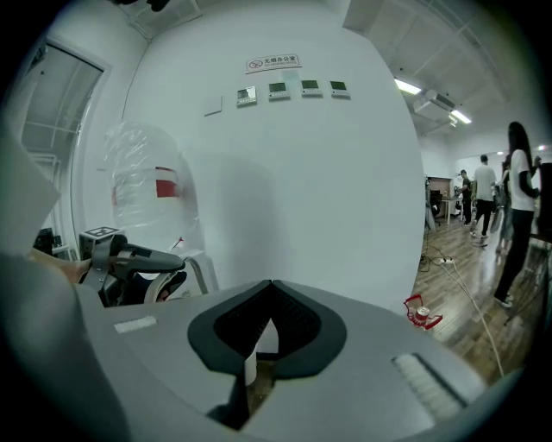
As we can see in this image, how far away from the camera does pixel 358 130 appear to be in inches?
15.28

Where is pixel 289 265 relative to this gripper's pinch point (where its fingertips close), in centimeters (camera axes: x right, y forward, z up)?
(5.6, 37.6, -13.0)

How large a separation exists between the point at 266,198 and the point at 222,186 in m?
0.179

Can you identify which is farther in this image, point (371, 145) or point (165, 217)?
point (371, 145)

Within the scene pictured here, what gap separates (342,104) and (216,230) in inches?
27.77

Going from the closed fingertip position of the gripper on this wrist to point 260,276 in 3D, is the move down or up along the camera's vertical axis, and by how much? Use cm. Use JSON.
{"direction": "down", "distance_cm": 18.6}

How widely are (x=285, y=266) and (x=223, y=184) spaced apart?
0.393 metres

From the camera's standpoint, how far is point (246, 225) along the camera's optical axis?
1.563 feet

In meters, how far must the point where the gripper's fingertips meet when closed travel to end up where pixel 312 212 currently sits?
0.374

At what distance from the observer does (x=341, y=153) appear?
40.9cm

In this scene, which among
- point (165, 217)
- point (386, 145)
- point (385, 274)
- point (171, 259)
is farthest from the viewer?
point (385, 274)

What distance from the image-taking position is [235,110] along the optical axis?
1.366ft

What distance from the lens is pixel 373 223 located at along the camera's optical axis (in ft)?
1.409

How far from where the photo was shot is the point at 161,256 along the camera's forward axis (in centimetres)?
14.8

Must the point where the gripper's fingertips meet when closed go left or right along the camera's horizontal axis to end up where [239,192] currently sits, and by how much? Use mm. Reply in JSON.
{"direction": "left", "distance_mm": 129}

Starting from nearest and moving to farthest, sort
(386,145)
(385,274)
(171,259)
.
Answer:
(171,259) < (386,145) < (385,274)

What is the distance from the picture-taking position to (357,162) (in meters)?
0.407

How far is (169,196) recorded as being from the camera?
35.0cm

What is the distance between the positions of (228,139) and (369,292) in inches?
34.47

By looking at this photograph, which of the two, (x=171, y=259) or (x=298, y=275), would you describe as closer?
(x=171, y=259)

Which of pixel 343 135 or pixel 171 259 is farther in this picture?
pixel 343 135

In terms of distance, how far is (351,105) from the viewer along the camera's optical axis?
0.373 metres

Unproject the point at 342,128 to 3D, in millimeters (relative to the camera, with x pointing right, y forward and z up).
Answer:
(244, 394, 331)

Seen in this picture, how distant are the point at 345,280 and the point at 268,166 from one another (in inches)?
21.23

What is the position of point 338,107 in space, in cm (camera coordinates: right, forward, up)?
(23.7, 38.1, 42.3)

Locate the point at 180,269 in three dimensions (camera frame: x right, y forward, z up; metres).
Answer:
(-0.144, 0.163, -0.078)

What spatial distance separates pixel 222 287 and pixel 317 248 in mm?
456
